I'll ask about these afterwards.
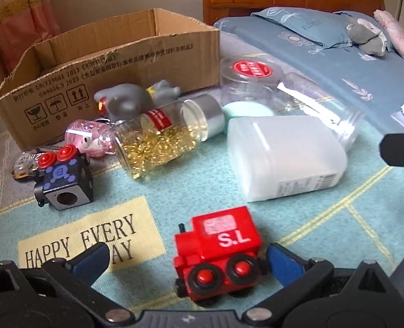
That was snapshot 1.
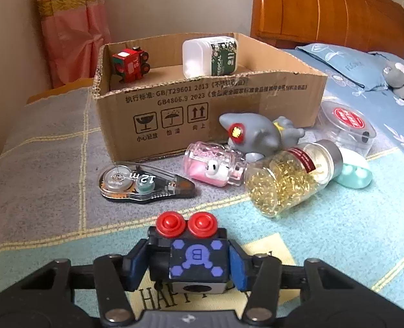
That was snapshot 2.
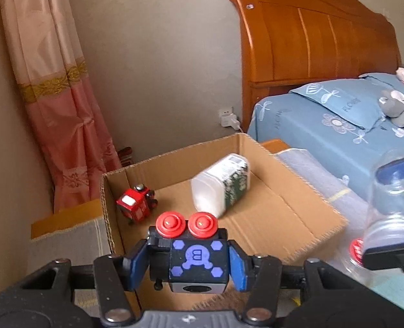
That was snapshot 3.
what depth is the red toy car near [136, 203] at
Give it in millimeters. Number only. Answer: 302
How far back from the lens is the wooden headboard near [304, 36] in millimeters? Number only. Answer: 1026
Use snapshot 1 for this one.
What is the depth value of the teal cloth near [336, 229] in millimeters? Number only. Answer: 161
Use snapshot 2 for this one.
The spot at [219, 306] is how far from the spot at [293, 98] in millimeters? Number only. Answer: 216
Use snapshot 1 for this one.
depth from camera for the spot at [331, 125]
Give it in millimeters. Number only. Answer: 194
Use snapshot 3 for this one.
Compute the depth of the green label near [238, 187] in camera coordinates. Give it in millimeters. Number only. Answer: 338
